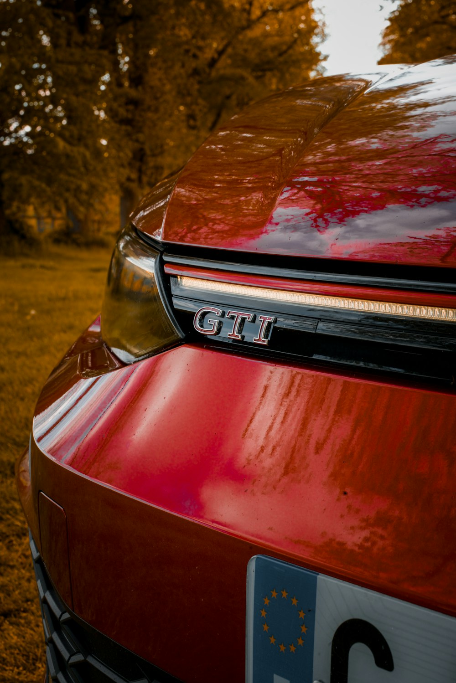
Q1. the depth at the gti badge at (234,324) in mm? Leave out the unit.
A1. 646

